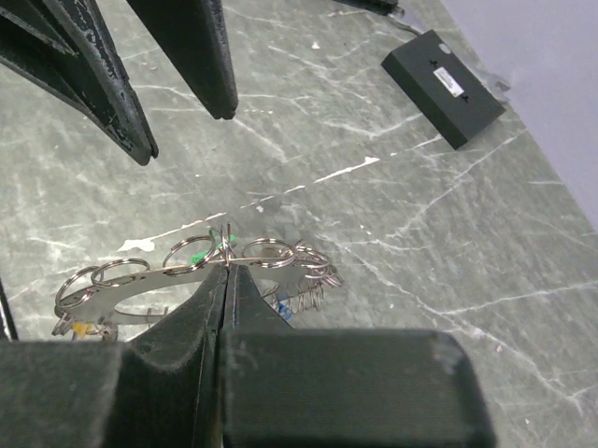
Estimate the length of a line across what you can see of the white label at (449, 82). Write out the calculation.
Actual size ≈ 4.6 cm
Edge pixels: (438, 69), (460, 95)
Size in the image = √((460 - 438)² + (95 - 69)²) = 34 px
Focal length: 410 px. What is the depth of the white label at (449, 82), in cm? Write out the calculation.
Depth = focal length × actual size / size in the image = 410 × 4.6 / 34 = 55.5 cm
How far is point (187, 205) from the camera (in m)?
0.42
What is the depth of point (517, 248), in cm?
51.5
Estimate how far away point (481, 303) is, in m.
0.47
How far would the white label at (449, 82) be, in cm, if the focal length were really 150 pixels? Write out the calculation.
Depth = focal length × actual size / size in the image = 150 × 4.6 / 34 = 20.3 cm
